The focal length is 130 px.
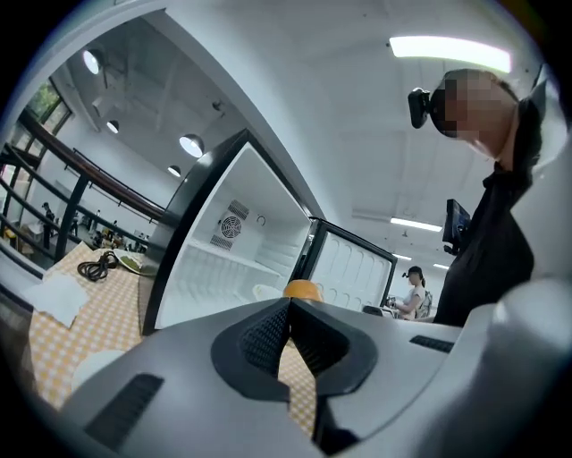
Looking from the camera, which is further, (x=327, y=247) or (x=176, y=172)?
(x=176, y=172)

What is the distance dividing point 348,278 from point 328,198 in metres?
2.220

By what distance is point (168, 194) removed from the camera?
11.564ft

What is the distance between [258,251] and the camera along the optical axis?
0.598m

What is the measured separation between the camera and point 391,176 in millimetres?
2486

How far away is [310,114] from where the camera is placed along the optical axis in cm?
157.2

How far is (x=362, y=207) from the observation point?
3816 millimetres

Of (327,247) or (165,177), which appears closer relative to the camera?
(327,247)

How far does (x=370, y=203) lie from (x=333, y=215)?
1.566 m

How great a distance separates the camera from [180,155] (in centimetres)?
303.8

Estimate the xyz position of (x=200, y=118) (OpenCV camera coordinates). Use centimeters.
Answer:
(-189.0, -242.0, 212.5)

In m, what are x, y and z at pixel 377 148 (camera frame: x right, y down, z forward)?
(1.752, -1.603, 2.115)

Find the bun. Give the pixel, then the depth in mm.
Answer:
(302, 290), 213 mm

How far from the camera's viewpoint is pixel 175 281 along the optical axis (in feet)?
1.121

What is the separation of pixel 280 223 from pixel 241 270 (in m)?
0.272

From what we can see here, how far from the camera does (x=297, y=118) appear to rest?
1411mm

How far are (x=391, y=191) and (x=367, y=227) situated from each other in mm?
1921

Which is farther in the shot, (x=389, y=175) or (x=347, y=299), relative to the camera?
(x=389, y=175)
